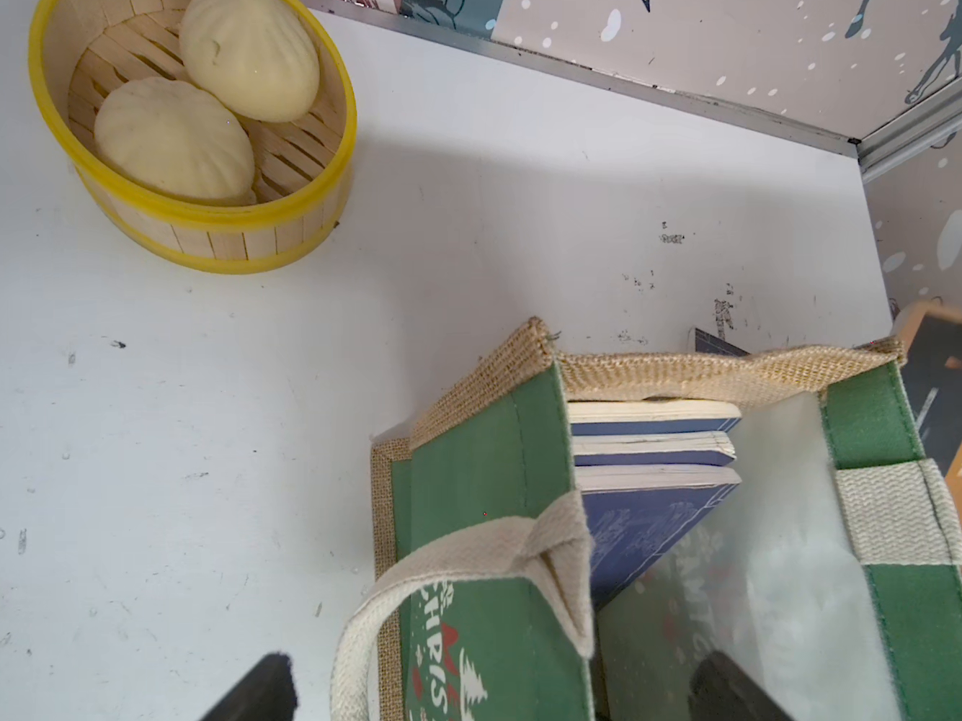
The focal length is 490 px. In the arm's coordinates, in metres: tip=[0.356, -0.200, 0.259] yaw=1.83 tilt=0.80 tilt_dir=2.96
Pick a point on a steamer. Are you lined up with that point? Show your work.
Steamer: at (220, 240)
Spot straight below the gripper: (388, 607)
Gap right in the image ≈ -0.084 m
Gap up in the image ≈ 0.180 m
Image right, in the arm's axes = (cos(yaw), sin(yaw)) = (cos(1.83), sin(1.83)) = (-0.256, 0.967)
Image up, in the arm's axes = (-sin(yaw), cos(yaw)) = (-0.967, -0.256)
Move = gap right · image right + gap up · image up = -0.084 · (-0.256, 0.967) + 0.180 · (-0.967, -0.256) = (-0.153, -0.127) m
New position = tip + move = (0.356, -0.200) + (-0.153, -0.127) = (0.203, -0.327) m
Length of the move = √((-0.153)² + (-0.127)²) = 0.199 m
Lined up (within 0.02 m)? 0.199 ≥ 0.02, so no
